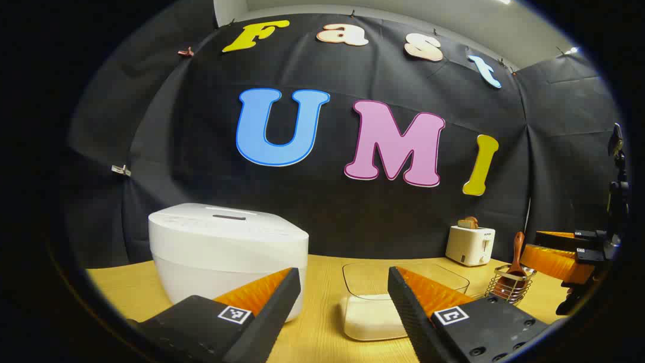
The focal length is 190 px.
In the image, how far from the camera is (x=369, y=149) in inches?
23.70

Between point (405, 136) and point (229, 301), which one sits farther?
point (405, 136)

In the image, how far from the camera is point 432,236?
2.074ft

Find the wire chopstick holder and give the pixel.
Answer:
(509,284)

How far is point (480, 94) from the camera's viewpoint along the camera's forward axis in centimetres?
55.3

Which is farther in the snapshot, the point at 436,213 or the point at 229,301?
the point at 436,213

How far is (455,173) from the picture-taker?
588 millimetres

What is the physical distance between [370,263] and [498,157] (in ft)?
2.418

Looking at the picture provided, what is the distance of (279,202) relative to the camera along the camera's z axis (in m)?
0.642

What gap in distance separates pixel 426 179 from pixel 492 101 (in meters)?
0.589

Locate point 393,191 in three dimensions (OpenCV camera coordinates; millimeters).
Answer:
(245, 37, 623)

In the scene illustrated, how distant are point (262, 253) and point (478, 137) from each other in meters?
0.835

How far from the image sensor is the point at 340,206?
25.14 inches

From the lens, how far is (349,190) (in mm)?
629

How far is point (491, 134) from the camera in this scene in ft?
1.793

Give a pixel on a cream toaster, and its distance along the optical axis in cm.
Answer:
(469, 245), 48.7 cm

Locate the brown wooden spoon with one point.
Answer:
(518, 254)

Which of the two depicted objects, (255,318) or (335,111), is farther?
(335,111)

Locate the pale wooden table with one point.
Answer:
(322,347)

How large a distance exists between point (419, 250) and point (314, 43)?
1.092 meters

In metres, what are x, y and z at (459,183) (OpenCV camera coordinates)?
(0.523, 0.005, 0.596)
